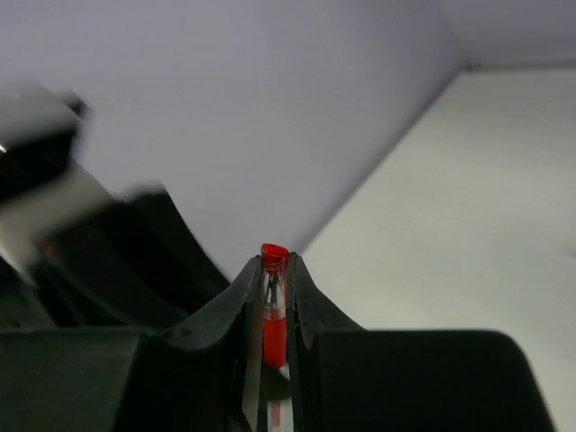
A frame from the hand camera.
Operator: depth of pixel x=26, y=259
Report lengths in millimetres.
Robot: 149 mm from the camera.
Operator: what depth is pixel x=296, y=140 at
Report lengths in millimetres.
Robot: It's roughly 660 mm from the lens.
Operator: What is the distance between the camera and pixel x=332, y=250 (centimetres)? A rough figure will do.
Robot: Roughly 65 cm from the viewpoint.
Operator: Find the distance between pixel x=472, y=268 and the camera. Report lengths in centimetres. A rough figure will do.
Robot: The depth is 45 cm.
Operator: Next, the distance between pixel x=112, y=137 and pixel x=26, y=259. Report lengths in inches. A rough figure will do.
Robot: Straight line: 18 in.
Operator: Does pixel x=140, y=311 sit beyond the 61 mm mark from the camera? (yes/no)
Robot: Yes
